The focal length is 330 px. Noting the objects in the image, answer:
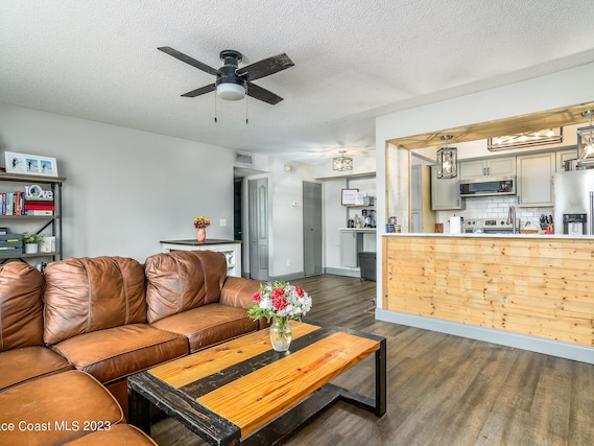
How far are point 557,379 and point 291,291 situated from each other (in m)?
2.25

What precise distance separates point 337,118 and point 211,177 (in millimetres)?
2639

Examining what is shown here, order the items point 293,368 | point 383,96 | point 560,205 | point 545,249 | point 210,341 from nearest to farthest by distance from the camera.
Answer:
point 293,368, point 210,341, point 545,249, point 383,96, point 560,205

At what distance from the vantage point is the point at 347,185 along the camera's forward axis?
763 cm

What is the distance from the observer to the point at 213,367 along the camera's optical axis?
66.0 inches

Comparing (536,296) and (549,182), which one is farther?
(549,182)

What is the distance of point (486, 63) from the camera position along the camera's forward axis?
2.80m

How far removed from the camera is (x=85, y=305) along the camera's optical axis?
7.68 feet

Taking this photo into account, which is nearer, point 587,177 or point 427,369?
point 427,369

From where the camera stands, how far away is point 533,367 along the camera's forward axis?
2.64 metres

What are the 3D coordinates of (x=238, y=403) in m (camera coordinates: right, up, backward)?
(-0.23, -0.73, -1.34)

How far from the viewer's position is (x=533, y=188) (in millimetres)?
5005

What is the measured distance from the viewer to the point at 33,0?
2.13 m

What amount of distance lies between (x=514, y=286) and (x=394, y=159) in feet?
6.77

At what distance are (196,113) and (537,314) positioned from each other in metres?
4.35

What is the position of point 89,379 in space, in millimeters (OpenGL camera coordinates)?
(-1009, -763, -1644)

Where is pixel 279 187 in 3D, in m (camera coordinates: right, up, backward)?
(-0.36, 0.75, -6.95)

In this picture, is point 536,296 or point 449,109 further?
point 449,109

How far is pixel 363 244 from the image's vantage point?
726 centimetres

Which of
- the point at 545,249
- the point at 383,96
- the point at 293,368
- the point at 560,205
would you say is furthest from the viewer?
the point at 560,205

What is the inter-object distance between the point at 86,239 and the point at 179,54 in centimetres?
332

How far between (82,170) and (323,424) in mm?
4326

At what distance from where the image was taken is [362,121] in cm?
449
